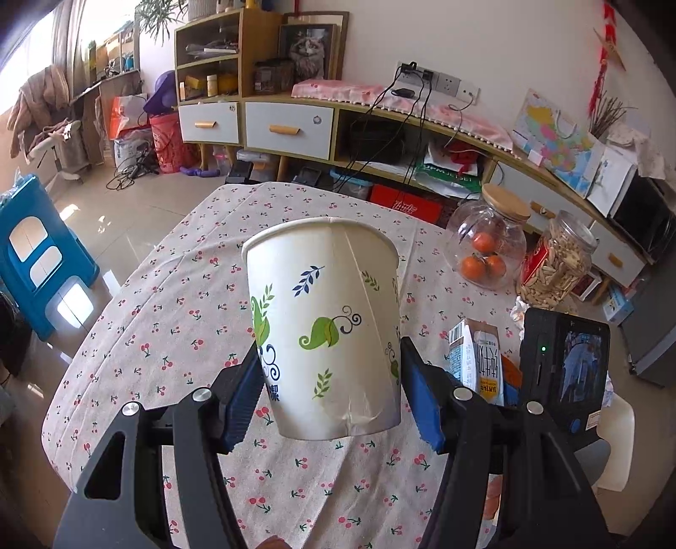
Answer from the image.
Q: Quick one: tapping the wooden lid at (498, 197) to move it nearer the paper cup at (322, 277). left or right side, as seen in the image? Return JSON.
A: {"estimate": "right"}
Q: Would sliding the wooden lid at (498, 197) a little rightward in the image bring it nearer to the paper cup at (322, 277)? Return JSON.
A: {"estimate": "no"}
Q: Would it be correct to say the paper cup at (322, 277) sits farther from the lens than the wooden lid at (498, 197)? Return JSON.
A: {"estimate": "no"}
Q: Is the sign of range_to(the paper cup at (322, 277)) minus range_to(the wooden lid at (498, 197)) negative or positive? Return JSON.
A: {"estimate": "negative"}
